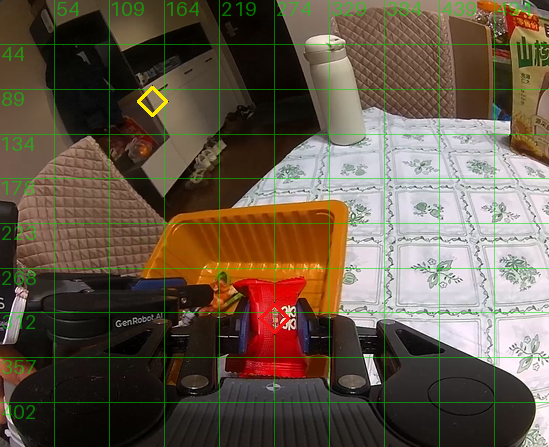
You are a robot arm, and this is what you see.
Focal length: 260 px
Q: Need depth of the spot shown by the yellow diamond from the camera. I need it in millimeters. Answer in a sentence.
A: The depth of the spot shown by the yellow diamond is 1763 millimetres.
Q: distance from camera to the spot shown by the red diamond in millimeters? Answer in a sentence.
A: The camera is separated from the spot shown by the red diamond by 122 millimetres.
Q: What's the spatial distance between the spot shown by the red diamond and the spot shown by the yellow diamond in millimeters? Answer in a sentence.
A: In the real scene, the spot shown by the red diamond and the spot shown by the yellow diamond are separated by 2136 millimetres, point to point.
